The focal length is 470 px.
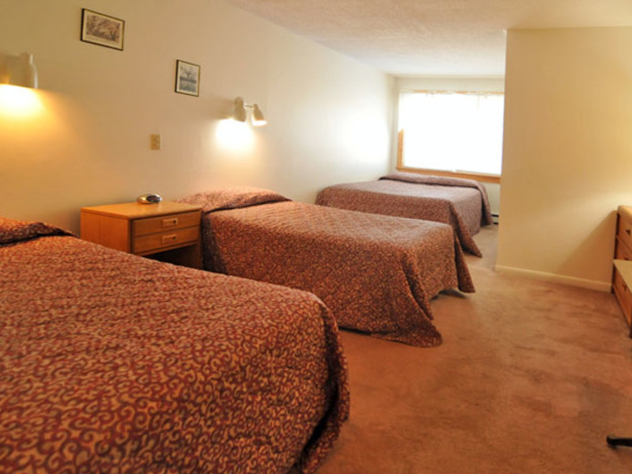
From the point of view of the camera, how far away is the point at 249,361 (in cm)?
134

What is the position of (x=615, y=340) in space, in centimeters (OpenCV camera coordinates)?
(185, 64, 286)

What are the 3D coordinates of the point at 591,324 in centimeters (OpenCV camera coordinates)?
(186, 59, 313)

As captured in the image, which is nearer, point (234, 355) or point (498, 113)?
point (234, 355)

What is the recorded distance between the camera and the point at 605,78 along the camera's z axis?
3711mm

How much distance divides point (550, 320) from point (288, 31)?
3537mm

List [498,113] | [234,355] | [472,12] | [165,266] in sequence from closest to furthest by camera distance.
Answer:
[234,355]
[165,266]
[472,12]
[498,113]

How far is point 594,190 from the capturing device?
3.86 metres

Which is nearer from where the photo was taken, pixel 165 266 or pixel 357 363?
pixel 165 266

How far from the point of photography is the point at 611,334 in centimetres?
296

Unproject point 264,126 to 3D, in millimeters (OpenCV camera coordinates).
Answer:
(-494, -1057, 4495)

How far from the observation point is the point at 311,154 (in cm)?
532

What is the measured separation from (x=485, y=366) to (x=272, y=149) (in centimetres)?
298

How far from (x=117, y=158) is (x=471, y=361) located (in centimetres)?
258

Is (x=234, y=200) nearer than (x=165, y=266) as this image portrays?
No

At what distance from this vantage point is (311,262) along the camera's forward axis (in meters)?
3.03

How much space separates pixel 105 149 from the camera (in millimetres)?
3114

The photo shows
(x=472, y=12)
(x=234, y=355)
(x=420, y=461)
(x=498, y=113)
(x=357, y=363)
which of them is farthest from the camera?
(x=498, y=113)

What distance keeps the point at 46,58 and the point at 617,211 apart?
13.8 ft

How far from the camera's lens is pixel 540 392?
2.23 m

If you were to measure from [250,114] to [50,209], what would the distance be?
6.56 feet

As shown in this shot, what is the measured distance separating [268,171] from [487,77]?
13.2 ft

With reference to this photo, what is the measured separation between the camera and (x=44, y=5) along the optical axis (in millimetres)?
2668
